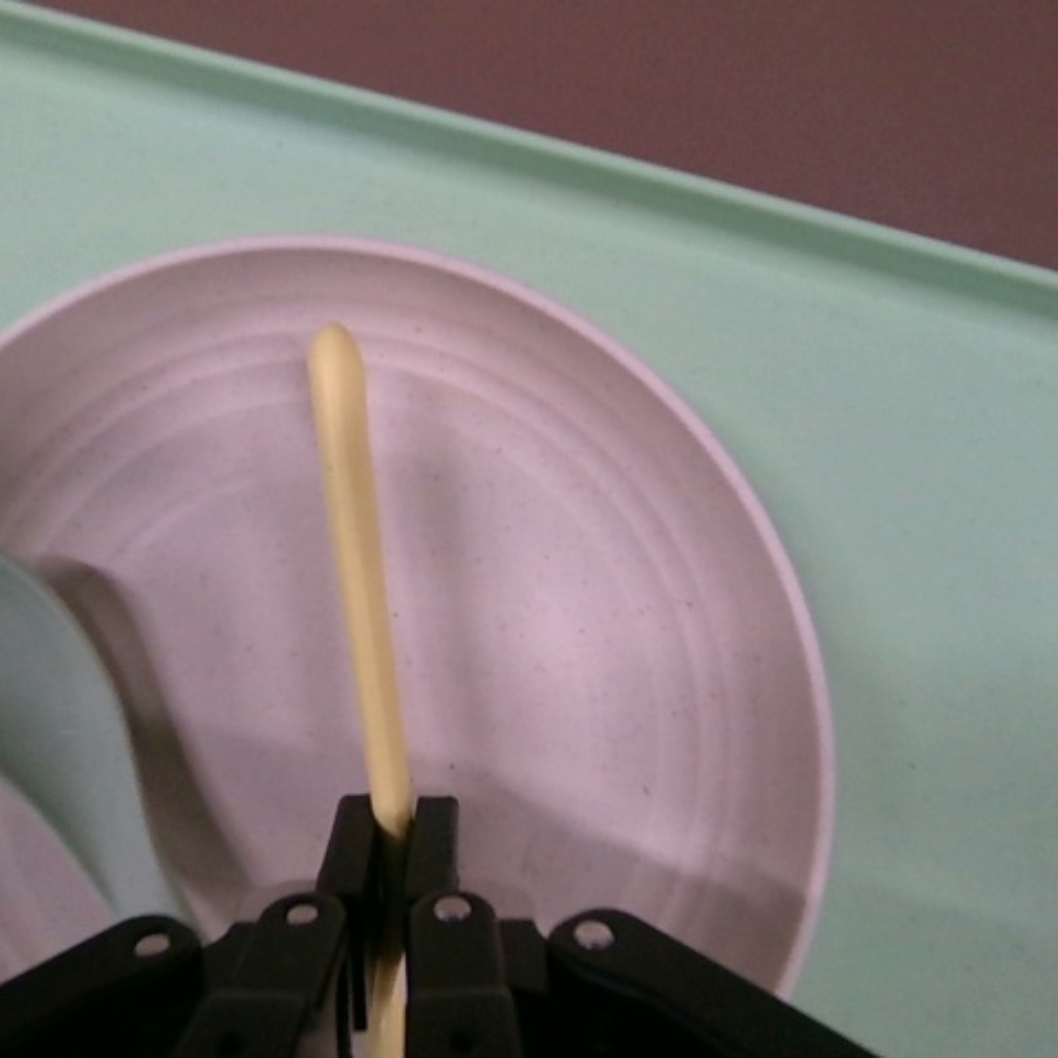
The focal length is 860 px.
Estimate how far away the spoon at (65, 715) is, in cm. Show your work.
Real size: about 2.9 cm
Edge pixels: (2, 775), (106, 676)
Apparent size = sqrt((106 - 2)^2 + (775 - 676)^2) = 144 px
Distance from the camera = focal length * real size / apparent size = 860 * 2.9 / 144 = 17.3 cm
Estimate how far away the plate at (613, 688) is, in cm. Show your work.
Real size: about 12.8 cm
Edge pixels: (279, 238), (315, 869)
Apparent size = sqrt((315 - 279)^2 + (869 - 238)^2) = 632 px
Distance from the camera = focal length * real size / apparent size = 860 * 12.8 / 632 = 17.4 cm
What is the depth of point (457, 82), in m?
0.188
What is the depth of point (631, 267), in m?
0.182
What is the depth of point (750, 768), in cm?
16.7
